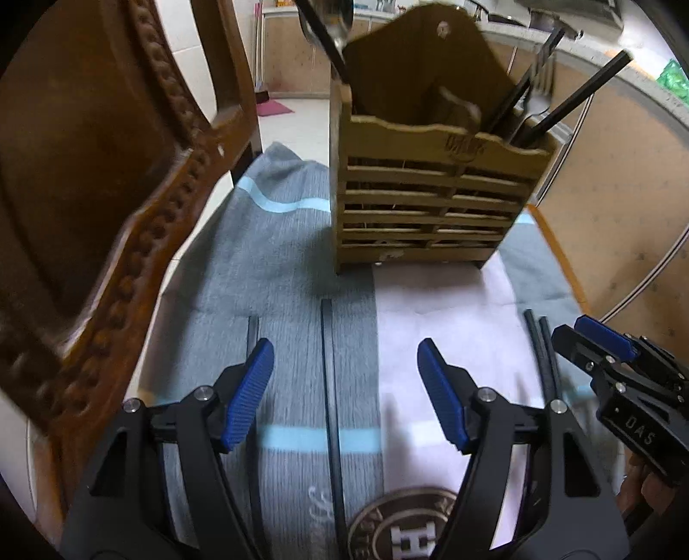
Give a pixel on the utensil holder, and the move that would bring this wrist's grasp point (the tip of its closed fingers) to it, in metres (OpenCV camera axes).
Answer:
[435,190], offset (0.056, -0.086, 0.020)

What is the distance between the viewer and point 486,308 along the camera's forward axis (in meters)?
0.20

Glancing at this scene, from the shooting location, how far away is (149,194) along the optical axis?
0.361 ft

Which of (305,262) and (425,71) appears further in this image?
(305,262)

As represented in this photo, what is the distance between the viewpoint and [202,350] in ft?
0.52

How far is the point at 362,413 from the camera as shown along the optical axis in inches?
5.80

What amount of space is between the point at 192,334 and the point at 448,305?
0.20m

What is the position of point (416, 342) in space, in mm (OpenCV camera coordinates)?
(50, 48, 178)

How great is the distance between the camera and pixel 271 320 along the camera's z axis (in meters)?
0.18

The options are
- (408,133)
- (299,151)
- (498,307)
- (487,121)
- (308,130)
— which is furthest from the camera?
(308,130)

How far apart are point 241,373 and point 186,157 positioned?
0.14m

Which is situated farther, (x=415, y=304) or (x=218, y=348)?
(x=415, y=304)

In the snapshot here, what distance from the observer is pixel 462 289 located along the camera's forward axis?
20.6 centimetres

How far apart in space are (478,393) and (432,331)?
4.55 inches

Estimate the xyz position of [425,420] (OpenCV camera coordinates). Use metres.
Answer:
(0.051, 0.093, 0.144)

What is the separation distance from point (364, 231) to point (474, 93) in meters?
0.14

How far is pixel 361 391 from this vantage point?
0.16 m

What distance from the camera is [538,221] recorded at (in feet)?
0.95
